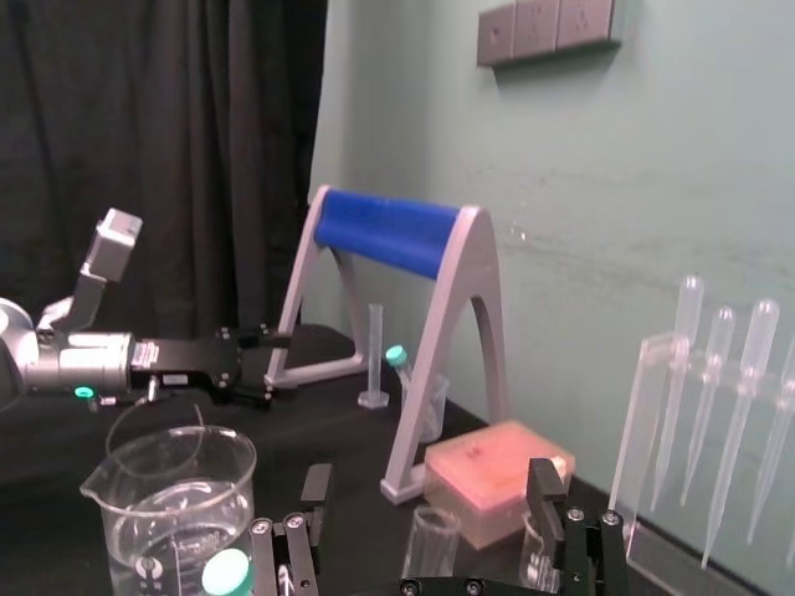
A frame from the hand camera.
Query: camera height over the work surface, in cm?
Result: 30.5 centimetres
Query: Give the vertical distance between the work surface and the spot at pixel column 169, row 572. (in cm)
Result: 8.0 centimetres
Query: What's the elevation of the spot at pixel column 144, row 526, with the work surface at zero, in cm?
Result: 10.9 centimetres
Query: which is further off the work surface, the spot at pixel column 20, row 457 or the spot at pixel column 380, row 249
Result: the spot at pixel column 380, row 249
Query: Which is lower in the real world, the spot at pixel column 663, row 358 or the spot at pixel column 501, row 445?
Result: the spot at pixel column 501, row 445
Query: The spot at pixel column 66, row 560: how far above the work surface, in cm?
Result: 0.0 centimetres
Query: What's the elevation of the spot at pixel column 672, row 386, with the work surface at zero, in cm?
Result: 15.2 centimetres
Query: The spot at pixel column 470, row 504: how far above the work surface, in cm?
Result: 4.0 centimetres
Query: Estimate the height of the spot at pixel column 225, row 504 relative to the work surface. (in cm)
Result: 10.9 centimetres
